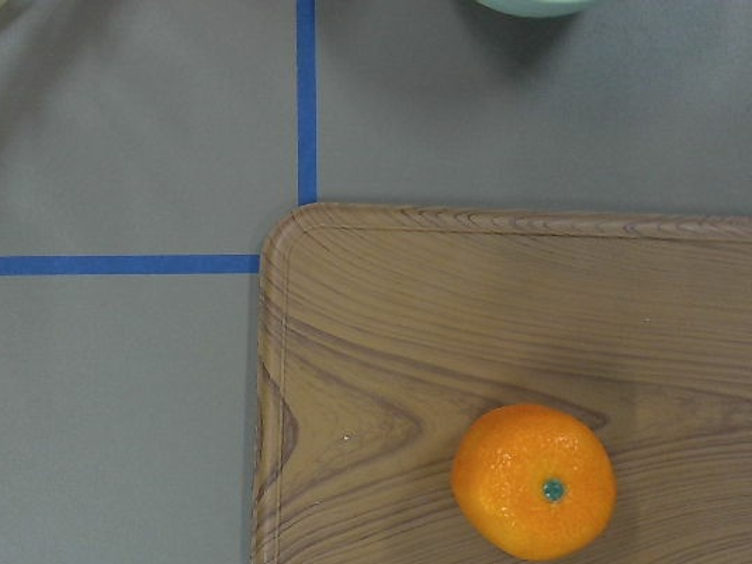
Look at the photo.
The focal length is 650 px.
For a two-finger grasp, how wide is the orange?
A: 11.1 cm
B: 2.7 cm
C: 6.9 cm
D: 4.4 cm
C
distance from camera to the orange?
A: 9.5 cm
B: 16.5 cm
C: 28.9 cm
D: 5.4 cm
C
